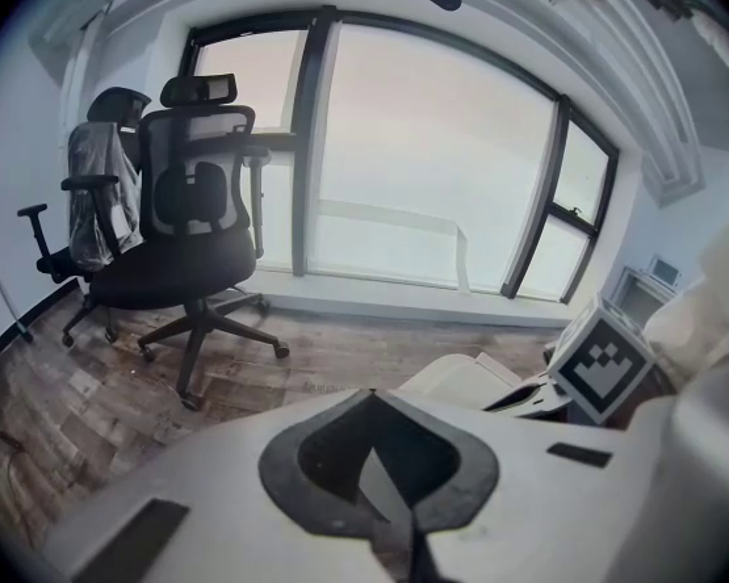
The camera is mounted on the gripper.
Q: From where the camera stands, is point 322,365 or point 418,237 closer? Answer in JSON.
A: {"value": "point 322,365"}
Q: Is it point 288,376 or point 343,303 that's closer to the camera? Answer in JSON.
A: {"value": "point 288,376"}
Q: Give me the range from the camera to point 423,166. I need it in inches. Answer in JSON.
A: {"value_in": 41.5}
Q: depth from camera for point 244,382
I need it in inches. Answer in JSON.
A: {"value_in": 25.6}
